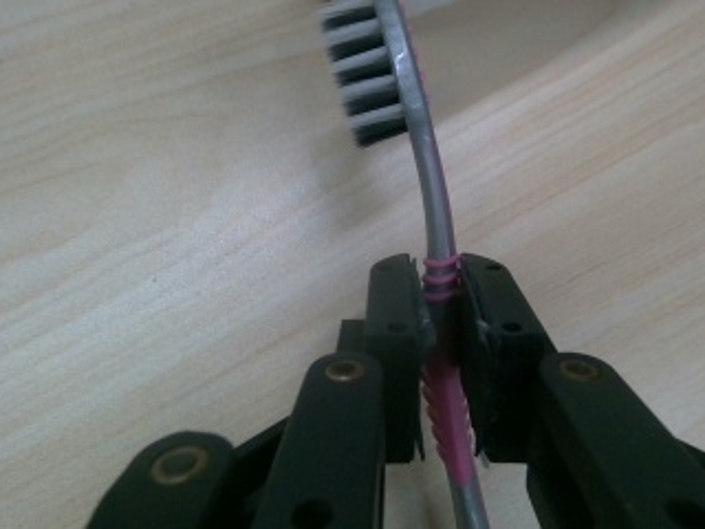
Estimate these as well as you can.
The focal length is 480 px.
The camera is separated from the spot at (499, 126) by 0.14 meters.
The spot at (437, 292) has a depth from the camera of 0.10 meters.
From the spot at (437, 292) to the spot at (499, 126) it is 0.07 meters.
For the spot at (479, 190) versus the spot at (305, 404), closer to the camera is the spot at (305, 404).
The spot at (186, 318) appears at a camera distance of 0.13 meters.
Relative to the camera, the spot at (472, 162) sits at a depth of 0.14 meters.
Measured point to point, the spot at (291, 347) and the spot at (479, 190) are 0.07 meters apart.
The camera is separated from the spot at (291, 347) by 0.13 meters.
